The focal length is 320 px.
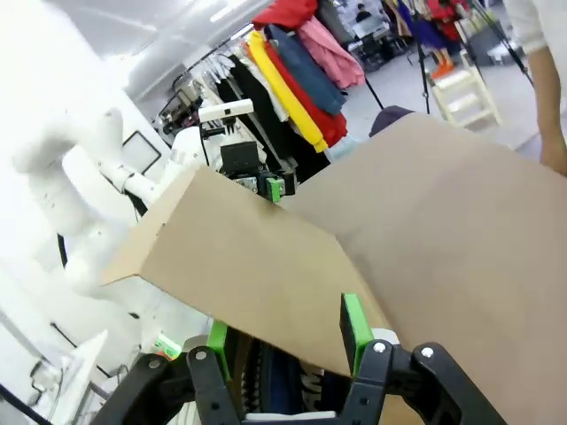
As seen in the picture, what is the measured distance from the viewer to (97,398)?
986mm

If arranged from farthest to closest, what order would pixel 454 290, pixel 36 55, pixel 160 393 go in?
pixel 36 55 → pixel 454 290 → pixel 160 393

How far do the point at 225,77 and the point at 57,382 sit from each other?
173.7 cm

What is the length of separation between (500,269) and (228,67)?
1802 millimetres

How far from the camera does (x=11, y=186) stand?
140.8 cm

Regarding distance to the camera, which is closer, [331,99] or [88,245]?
[88,245]

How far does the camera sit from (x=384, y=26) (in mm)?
4833

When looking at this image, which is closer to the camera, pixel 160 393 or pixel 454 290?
pixel 160 393

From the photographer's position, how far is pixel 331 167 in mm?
809

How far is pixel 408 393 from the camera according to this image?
0.093 metres

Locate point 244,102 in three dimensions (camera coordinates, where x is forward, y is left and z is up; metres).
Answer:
(0.432, 0.055, 0.164)

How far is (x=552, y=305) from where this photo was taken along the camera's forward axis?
0.687 ft

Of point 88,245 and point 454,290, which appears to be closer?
point 454,290

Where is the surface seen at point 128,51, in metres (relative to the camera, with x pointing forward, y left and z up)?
(3.394, 1.987, 2.139)

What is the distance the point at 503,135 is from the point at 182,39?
184.36 inches

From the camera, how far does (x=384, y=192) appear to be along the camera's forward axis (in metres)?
0.556

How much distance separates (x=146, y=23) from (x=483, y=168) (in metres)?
3.947

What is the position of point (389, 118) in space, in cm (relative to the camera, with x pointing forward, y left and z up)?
(117.8, -41.7, 39.5)

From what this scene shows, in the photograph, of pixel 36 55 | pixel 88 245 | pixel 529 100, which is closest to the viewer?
pixel 88 245

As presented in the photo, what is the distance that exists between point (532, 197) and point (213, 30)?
19.600ft

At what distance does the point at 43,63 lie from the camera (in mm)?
1300

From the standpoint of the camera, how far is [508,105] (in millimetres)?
2091

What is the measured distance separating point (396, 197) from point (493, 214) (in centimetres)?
19.2
